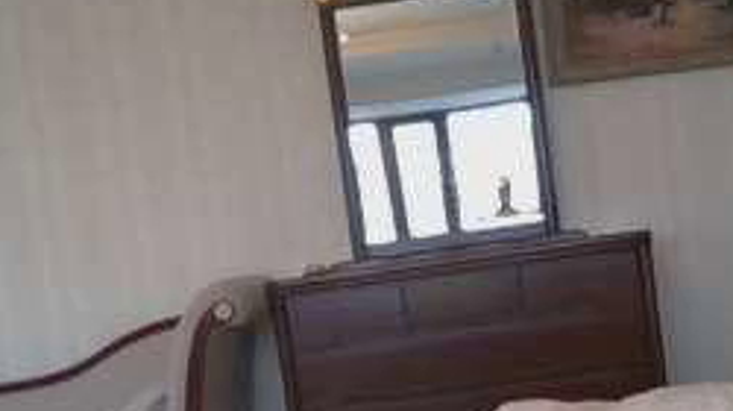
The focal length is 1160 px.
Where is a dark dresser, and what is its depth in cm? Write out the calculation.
Pixel: (400, 347)
Opposite edges: (281, 368), (655, 309)
Apparent span = sqrt((655 - 281)^2 + (368 - 309)^2) = 379 px
Physical span: about 113.9 cm
Distance = focal length * physical span / apparent span = 1160 * 113.9 / 379 = 348.6 cm
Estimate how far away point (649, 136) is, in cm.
392.8
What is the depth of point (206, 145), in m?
3.92
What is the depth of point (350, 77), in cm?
386.8
